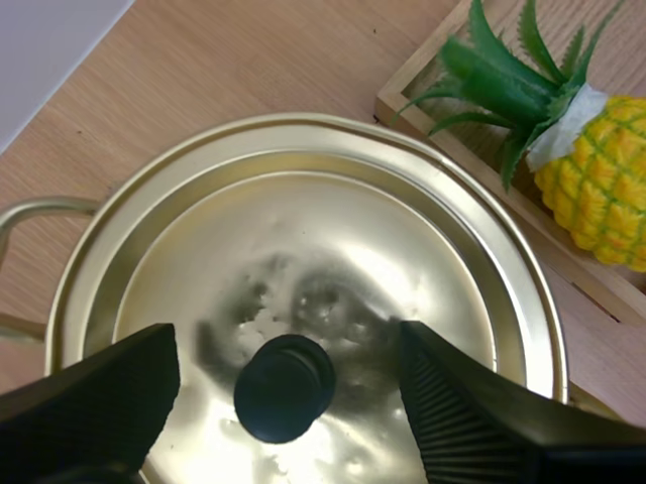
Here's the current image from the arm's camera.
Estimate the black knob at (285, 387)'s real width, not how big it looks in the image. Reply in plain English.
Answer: I'd put it at 2.3 cm.
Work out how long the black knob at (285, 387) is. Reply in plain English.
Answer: About 3.2 cm.
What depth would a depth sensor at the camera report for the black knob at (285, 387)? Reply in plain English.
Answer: Close to 10.1 cm.
